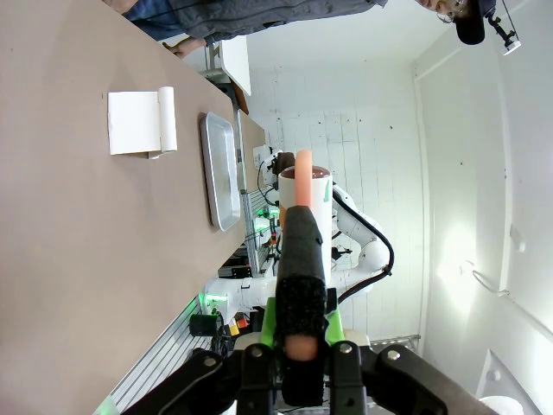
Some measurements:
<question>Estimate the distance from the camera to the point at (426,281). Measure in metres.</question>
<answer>Approximately 3.96 m.</answer>
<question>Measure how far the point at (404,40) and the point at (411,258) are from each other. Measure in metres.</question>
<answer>Approximately 2.74 m.</answer>
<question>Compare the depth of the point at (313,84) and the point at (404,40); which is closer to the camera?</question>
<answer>The nearer one is the point at (404,40).</answer>
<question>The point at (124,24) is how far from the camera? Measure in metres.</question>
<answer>It's 0.45 m away.</answer>
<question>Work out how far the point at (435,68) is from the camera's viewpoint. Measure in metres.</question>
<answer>The camera is 2.91 m from the point at (435,68).</answer>
